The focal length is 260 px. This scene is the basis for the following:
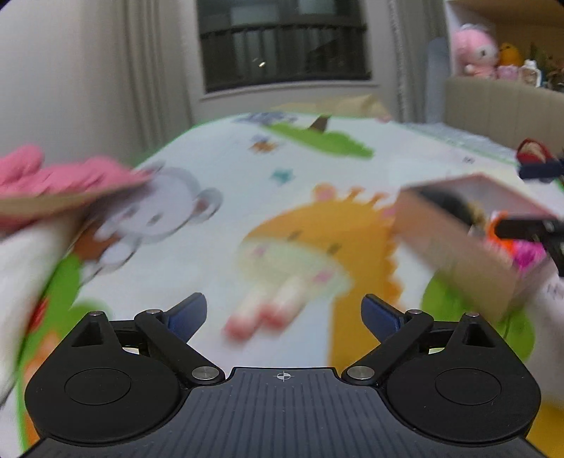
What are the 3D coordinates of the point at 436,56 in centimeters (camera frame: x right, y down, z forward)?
(126.2, -144.2, 153.3)

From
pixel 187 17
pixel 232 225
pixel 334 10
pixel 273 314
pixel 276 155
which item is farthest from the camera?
pixel 334 10

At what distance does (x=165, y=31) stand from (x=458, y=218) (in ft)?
6.76

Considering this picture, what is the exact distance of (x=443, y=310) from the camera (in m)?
0.21

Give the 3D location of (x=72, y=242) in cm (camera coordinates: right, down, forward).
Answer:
(-31.3, 1.5, 30.0)

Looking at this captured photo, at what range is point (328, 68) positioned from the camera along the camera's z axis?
1869 millimetres

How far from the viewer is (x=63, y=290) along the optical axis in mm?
236

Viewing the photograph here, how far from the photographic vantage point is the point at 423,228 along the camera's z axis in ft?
0.87

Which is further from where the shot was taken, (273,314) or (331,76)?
(331,76)

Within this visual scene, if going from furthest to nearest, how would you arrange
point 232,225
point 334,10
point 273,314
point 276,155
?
point 334,10, point 276,155, point 232,225, point 273,314

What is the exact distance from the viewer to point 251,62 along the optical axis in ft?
5.73

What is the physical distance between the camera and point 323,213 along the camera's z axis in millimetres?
396

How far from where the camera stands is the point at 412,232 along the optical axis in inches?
11.31

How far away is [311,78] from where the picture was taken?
185.6cm

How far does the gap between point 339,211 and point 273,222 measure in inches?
4.05

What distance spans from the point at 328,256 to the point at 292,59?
2.06m

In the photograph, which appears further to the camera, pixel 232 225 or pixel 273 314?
pixel 232 225

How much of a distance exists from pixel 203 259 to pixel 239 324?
120 mm

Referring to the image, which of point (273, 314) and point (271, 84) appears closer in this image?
point (273, 314)

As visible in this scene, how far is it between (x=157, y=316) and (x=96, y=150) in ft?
4.62

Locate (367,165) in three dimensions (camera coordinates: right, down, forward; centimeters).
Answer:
(18.6, -14.9, 55.2)

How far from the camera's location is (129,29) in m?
1.24

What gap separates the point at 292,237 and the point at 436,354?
285 millimetres
